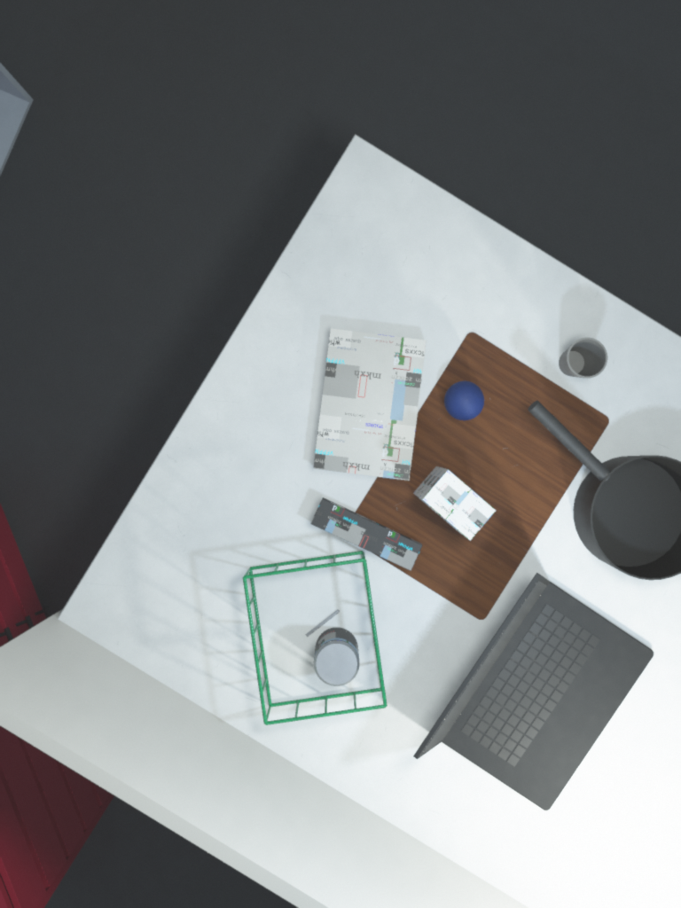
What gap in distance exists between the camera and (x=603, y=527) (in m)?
1.519

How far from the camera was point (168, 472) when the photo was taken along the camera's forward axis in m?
1.519

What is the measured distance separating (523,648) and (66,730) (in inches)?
29.87

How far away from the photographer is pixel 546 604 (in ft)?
4.958

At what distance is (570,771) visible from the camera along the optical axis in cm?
151.7

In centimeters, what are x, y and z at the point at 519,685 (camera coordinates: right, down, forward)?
(30.6, 39.7, 151.3)

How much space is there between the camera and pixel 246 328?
4.972 feet

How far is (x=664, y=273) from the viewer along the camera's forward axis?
2189 millimetres

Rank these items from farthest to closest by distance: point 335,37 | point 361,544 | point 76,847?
point 335,37, point 76,847, point 361,544

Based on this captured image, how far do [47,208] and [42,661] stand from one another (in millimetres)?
1284

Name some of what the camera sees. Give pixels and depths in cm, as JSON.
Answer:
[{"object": "box", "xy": [366, 534], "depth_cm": 148.4}, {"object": "pot", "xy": [626, 507], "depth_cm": 151.8}]

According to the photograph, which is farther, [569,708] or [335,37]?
[335,37]

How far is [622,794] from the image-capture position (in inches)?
60.22

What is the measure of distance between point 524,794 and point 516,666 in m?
0.221

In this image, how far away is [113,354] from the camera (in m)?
2.187

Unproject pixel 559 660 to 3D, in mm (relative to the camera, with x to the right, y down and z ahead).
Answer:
(375, 353, 1513)

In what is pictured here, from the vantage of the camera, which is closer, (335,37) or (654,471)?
(654,471)

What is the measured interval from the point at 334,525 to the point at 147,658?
15.75 inches
